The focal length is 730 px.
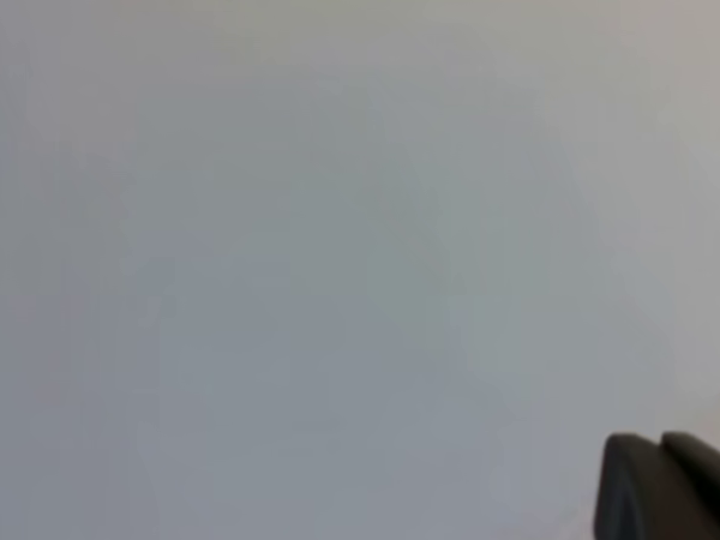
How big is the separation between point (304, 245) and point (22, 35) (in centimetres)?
19.0

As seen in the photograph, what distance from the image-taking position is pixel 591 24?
45.1 cm

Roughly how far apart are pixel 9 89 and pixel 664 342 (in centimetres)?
42.9

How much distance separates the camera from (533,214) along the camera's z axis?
18.19 inches

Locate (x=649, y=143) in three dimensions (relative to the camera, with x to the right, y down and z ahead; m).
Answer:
(0.182, -0.079, 0.468)

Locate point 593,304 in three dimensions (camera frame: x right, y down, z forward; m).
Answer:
(0.152, 0.022, 0.477)

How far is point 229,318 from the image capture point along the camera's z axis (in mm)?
441

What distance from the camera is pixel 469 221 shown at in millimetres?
456

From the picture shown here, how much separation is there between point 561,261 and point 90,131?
0.29m

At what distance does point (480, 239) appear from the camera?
45.8 cm

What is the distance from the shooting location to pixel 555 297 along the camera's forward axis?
0.47 metres

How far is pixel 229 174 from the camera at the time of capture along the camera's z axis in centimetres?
42.8

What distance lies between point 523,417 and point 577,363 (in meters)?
0.05

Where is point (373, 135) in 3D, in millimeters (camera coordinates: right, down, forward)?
(8, -80, 439)

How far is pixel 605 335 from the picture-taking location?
482 mm

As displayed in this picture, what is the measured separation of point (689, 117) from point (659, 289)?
11.1 cm

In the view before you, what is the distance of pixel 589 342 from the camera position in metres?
0.48

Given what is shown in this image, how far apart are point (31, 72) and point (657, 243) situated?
15.30 inches
